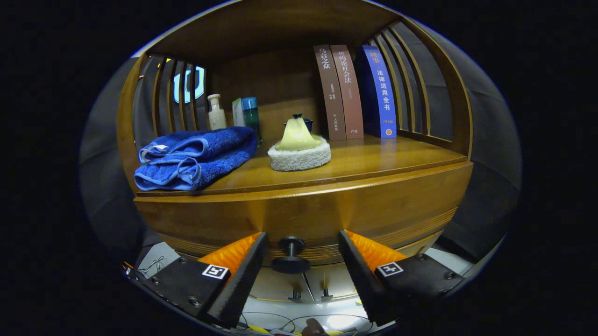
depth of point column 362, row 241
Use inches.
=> The depth is 4.3 in.
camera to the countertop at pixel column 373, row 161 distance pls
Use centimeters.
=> Depth: 15.5 cm.
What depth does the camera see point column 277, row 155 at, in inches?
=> 6.2 in from the camera.
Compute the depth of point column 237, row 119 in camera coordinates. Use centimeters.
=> Close to 33.3 cm.
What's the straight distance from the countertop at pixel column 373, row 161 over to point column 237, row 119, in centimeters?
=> Close to 33.0 cm.
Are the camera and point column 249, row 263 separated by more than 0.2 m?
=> no
